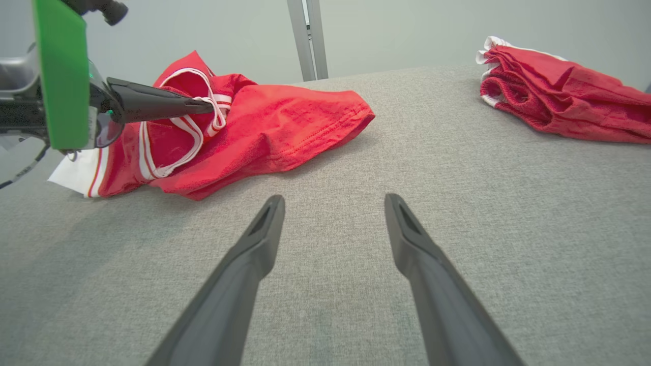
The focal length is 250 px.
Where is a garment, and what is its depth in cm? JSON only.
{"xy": [276, 123], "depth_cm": 22.7}
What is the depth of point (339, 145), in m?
0.25
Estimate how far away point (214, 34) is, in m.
0.66
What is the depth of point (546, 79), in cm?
22.4
